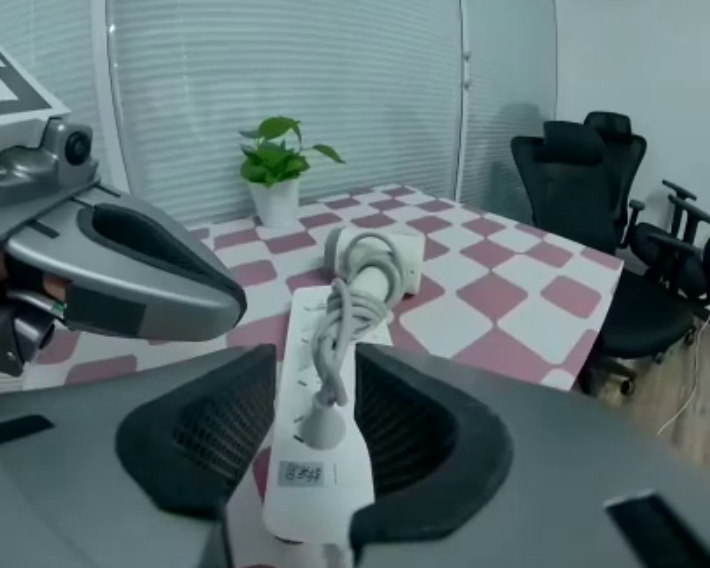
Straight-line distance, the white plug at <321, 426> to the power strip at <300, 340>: 9.0 centimeters.
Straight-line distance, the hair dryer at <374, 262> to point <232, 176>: 49.3 centimeters.
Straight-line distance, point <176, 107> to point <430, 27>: 81.4 centimeters.
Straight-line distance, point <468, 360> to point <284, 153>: 43.2 centimeters.
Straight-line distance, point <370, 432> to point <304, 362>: 11.7 centimeters.
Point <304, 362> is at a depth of 21.6 centimeters.
